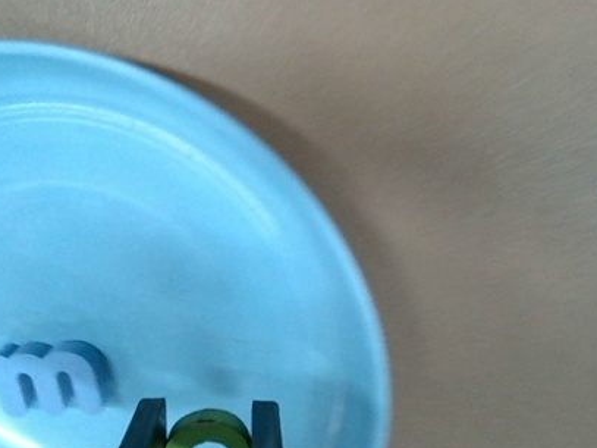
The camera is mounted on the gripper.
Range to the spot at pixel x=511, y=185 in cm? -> 16.8
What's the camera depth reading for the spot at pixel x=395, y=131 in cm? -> 16.4
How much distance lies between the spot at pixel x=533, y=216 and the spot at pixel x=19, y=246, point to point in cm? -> 15.3
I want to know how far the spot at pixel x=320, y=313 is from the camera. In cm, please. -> 16.6
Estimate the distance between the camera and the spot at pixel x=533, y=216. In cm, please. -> 17.0
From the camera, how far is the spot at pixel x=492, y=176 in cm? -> 16.7
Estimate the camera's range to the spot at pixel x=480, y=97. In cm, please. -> 16.1
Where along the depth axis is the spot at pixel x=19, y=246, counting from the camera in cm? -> 16.8
